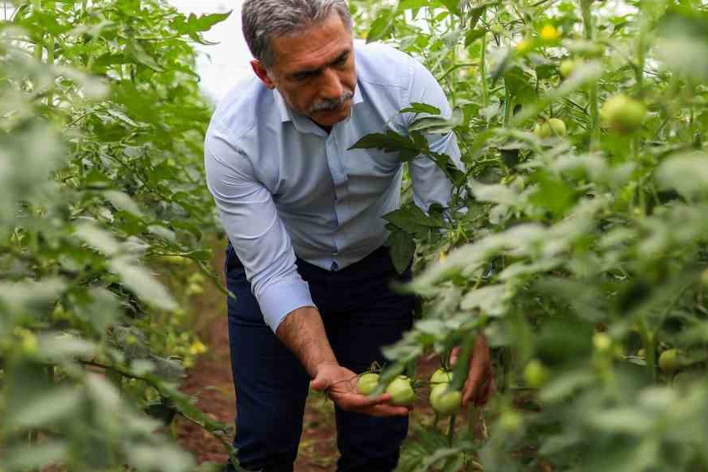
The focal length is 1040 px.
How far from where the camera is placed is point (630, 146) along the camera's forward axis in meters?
1.27

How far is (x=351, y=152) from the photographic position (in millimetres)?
2313

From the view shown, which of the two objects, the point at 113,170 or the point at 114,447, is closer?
the point at 114,447

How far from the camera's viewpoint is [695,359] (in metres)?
1.23

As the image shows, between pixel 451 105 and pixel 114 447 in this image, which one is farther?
pixel 451 105

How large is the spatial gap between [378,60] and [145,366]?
1.34 metres

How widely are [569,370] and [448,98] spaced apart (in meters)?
1.72

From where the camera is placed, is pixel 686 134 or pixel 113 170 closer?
pixel 686 134

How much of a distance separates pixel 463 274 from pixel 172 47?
5.30 feet

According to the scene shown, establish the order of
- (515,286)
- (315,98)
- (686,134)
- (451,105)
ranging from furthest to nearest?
(451,105) > (315,98) > (686,134) > (515,286)

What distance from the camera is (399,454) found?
2400 millimetres

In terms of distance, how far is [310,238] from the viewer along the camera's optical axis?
8.08 feet

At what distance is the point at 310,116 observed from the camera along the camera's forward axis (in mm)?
2265

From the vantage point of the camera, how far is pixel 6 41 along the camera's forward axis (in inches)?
53.8

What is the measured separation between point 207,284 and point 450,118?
415 cm

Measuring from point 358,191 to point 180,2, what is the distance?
8710mm

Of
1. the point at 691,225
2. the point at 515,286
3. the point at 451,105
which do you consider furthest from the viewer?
the point at 451,105

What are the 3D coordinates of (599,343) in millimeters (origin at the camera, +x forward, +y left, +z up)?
(1066, -243, -106)

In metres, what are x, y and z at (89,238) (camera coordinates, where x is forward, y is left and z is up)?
(1.02, 0.26, 0.00)

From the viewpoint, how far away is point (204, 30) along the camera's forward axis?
6.06 ft

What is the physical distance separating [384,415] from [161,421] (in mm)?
550

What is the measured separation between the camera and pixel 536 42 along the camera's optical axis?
1365 mm

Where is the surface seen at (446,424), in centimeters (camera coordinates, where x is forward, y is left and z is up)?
(365, -31, -65)
